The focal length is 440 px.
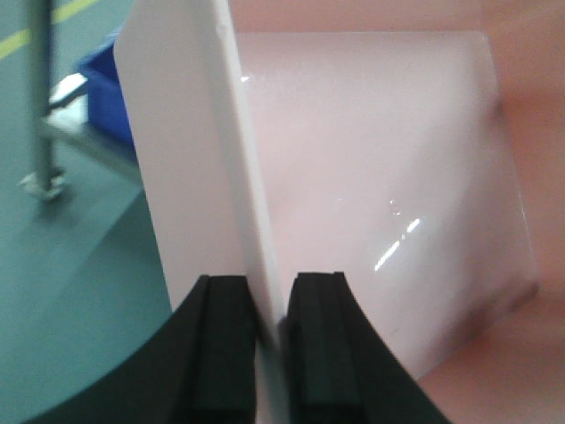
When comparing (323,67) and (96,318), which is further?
(96,318)

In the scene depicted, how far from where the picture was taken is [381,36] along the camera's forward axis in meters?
0.270

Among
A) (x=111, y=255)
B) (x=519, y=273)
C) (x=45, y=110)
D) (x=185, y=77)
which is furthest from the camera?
(x=111, y=255)

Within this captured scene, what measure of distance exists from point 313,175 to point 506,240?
7.00 inches

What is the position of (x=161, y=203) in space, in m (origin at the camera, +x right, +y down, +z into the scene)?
(-0.047, -0.003, 0.171)

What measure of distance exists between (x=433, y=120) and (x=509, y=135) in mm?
85

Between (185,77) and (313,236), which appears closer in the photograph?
(185,77)

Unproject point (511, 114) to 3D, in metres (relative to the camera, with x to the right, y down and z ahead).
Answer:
(0.171, -0.073, 0.333)

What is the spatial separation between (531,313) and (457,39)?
0.663ft

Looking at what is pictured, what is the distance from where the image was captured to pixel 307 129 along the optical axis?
0.779 feet

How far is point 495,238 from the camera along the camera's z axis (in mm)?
322

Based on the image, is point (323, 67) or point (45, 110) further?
point (45, 110)

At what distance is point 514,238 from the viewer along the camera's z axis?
33.5 cm

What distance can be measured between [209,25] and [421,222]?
0.210 meters

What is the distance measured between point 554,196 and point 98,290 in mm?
1102

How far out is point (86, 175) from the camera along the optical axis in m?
1.293

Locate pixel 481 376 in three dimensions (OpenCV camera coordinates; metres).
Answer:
(0.117, 0.096, 0.268)

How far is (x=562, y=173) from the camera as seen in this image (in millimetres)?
317

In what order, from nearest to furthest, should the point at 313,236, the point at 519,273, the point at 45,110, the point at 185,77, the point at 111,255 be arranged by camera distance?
the point at 185,77
the point at 313,236
the point at 519,273
the point at 45,110
the point at 111,255

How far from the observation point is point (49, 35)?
0.818 meters

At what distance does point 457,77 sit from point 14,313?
1.136 meters

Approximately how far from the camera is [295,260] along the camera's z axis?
228mm

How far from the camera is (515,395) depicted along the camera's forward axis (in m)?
0.248
